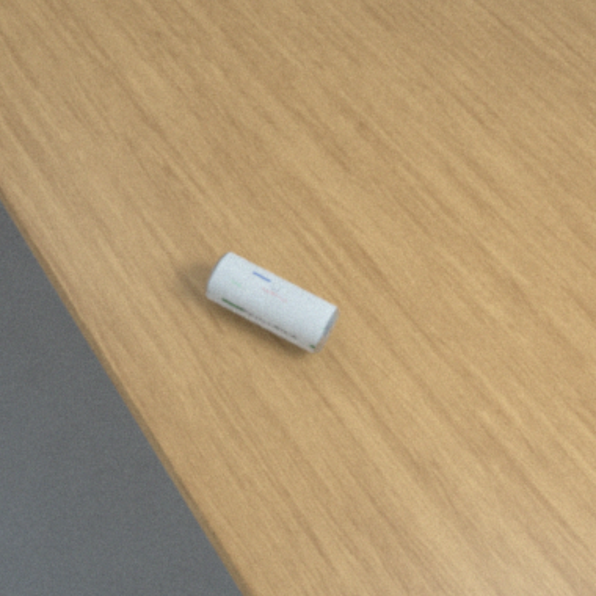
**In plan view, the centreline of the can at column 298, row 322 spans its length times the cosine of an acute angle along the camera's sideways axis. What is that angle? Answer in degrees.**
27°

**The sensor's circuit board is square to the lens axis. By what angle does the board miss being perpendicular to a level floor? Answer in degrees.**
55°

